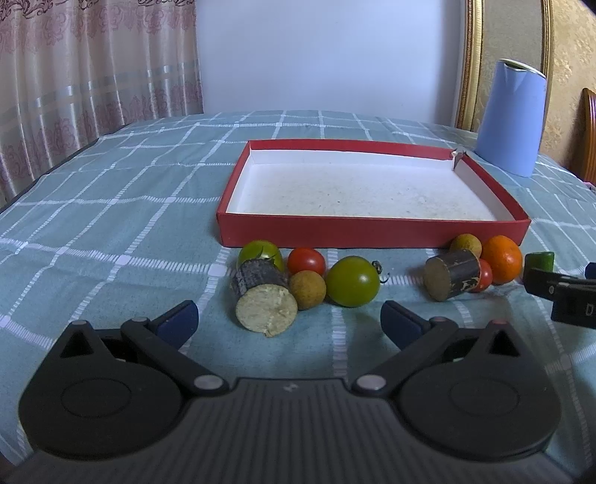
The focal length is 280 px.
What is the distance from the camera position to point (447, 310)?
0.166 metres

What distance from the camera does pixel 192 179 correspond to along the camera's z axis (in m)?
0.339

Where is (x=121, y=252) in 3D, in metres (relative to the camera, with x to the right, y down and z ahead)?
(-0.154, 0.016, 0.220)

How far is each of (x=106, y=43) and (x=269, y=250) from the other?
42.73 inches

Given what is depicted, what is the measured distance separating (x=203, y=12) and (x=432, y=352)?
4.993ft

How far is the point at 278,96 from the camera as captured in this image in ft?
3.800

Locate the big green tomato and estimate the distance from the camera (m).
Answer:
(352, 281), 0.169 m

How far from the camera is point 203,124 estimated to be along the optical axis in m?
0.564

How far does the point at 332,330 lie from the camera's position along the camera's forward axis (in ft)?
0.525

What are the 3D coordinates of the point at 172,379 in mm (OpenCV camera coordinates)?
(-32, 39, 62)

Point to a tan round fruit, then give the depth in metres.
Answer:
(307,289), 0.168 metres

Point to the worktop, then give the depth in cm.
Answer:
[111,223], 26.0 cm

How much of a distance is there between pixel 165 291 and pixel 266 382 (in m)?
0.150

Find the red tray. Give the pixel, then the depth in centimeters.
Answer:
[372,233], 21.8 centimeters

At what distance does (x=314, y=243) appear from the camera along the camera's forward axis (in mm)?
226

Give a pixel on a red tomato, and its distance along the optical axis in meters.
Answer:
[306,260], 0.188 meters

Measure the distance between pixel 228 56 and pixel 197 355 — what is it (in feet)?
4.444

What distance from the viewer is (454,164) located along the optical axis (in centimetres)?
36.6

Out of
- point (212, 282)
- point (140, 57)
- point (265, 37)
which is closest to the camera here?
point (212, 282)

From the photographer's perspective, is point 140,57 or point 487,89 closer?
point 487,89

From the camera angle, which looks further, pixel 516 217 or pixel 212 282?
pixel 516 217

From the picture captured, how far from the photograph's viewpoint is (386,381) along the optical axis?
0.060 m
